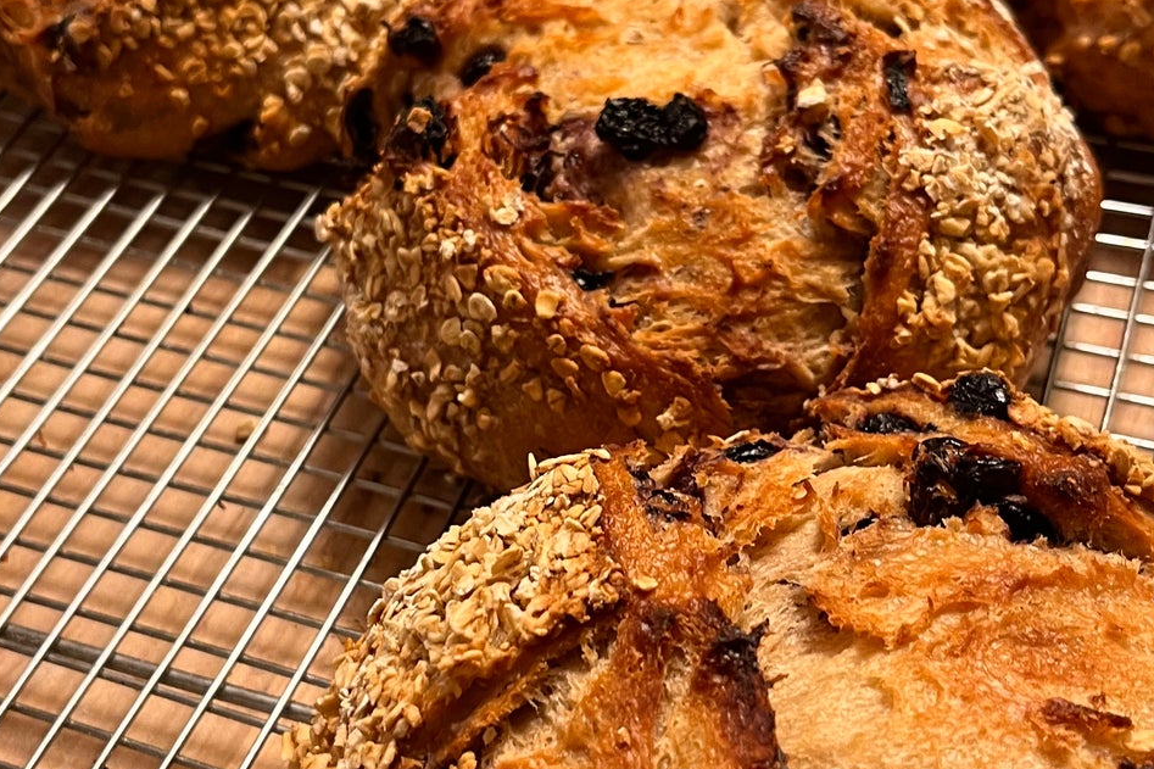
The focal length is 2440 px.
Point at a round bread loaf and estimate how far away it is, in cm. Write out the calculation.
Position in the image: (701, 183)
Opposite edges: (341, 261), (1060, 106)
Span in the image = sqrt((1060 - 341)^2 + (261 - 106)^2) = 736 px
True span ≈ 16.6 cm
Depth = focal length * true span / span in the image = 2440 * 16.6 / 736 = 55.0 cm
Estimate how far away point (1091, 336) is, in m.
0.60
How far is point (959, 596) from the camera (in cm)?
45.6
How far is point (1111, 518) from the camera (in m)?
0.47
